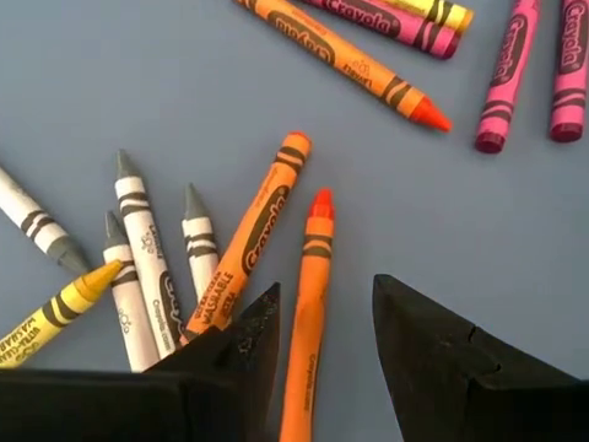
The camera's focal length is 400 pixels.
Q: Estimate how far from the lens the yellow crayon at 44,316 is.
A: 4.2 inches.
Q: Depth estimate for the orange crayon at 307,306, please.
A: 4.4 inches.
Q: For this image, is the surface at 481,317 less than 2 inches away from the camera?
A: No.
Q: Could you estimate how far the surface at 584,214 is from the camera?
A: 4.9 inches.
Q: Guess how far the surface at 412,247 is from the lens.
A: 4.8 inches.
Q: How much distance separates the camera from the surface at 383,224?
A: 4.9 inches.
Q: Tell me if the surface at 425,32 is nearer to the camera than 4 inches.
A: No.
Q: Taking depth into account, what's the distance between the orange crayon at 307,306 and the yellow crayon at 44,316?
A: 2.9 inches.
